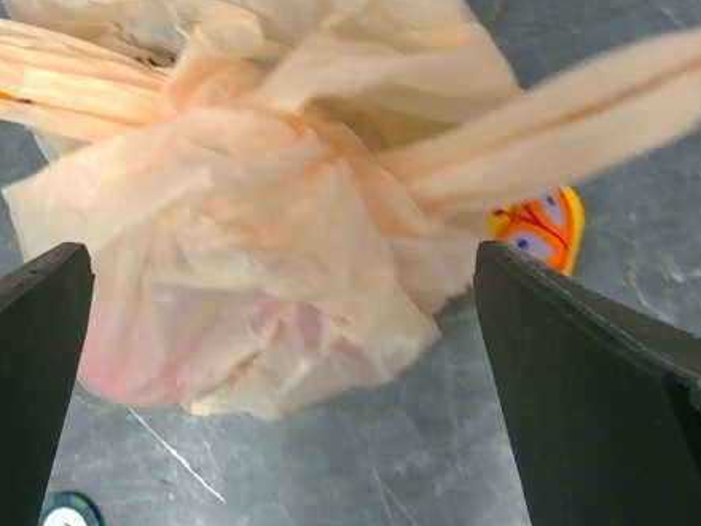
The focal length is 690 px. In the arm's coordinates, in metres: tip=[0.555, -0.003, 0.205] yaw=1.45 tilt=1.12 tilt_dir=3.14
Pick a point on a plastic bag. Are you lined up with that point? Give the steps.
Plastic bag: at (250, 69)
Where the gripper would land if lowered straight down: (324, 273)
Offset right in the image: about -0.024 m
Offset up in the image: about 0.067 m
Image right, in the arm's axes = (cos(yaw), sin(yaw)) = (cos(1.45), sin(1.45)) = (0.121, 0.993)
Image up, in the arm's axes = (-sin(yaw), cos(yaw)) = (-0.993, 0.121)
Move = offset right * image right + offset up * image up = -0.024 * (0.121, 0.993) + 0.067 * (-0.993, 0.121) = (-0.069, -0.016) m
New position = tip + move = (0.555, -0.003) + (-0.069, -0.016) = (0.486, -0.019) m
Distance to move = sqrt((-0.069)^2 + (-0.016)^2) = 0.071 m
Lined up (within 0.02 m)? 0.071 >= 0.02, so no
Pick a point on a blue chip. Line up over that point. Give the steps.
Blue chip: at (69, 525)
Where the gripper would land if lowered straight down: (324, 273)
Offset right in the image: about -0.158 m
Offset up in the image: about -0.112 m
Image right, in the arm's axes = (cos(yaw), sin(yaw)) = (cos(1.45), sin(1.45)) = (0.121, 0.993)
Image up, in the arm's axes = (-sin(yaw), cos(yaw)) = (-0.993, 0.121)
Move = offset right * image right + offset up * image up = -0.158 * (0.121, 0.993) + (-0.112) * (-0.993, 0.121) = (0.092, -0.170) m
New position = tip + move = (0.555, -0.003) + (0.092, -0.170) = (0.647, -0.173) m
Distance to move = sqrt(0.092^2 + (-0.170)^2) = 0.193 m
Lined up before moving (within 0.02 m)? 0.193 >= 0.02, so no
